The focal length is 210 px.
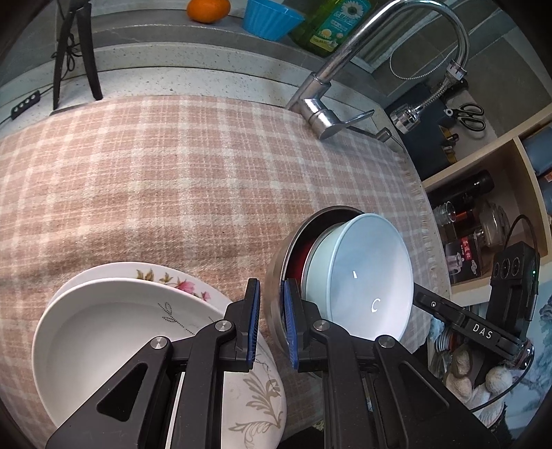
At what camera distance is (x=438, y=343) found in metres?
0.331

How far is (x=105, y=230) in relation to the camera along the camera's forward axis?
0.442 ft

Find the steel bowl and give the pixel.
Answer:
[276, 294]

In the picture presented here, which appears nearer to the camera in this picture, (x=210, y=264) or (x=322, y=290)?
(x=322, y=290)

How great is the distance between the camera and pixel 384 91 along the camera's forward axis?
46.7 centimetres

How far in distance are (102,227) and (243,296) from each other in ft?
0.446

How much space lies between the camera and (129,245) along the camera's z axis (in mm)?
142

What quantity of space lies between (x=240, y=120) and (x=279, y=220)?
140mm

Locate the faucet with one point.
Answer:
(344, 50)

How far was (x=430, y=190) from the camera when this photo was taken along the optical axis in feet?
1.477

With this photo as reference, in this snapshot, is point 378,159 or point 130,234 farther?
point 378,159

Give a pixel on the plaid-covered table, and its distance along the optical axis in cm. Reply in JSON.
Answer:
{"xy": [173, 180], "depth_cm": 18.1}

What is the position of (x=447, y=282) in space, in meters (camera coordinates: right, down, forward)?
(0.433, 0.131, 0.381)

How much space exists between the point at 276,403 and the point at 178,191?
193 mm

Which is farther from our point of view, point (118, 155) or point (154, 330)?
point (118, 155)

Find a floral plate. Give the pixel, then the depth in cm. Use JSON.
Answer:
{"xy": [179, 280], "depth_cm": 13.6}

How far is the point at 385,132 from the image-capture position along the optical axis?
1.336ft

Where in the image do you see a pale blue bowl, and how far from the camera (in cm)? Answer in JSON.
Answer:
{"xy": [366, 276], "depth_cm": 15.0}

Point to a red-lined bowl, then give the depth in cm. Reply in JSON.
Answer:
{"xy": [305, 259], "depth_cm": 12.8}

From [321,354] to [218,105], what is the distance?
0.908 ft

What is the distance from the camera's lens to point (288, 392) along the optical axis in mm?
167

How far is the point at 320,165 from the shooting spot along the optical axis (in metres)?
0.281

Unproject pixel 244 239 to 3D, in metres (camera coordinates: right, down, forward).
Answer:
(-0.026, 0.009, 0.195)
